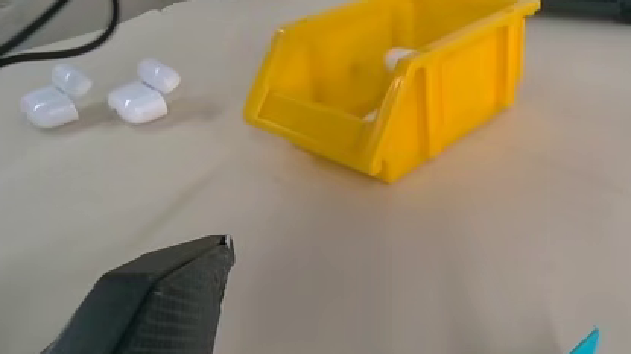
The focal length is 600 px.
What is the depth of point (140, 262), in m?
0.084
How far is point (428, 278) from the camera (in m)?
0.306
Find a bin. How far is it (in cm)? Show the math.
Location: (303, 104)
Edges: (273, 42), (511, 103)
Span in the image = √((511 - 273)² + (103 - 42)²) = 246 px
Real span ≈ 17.8 cm
Distance from the camera = focal length × real span / span in the image = 600 × 17.8 / 246 = 43.4 cm
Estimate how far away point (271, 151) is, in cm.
43.6
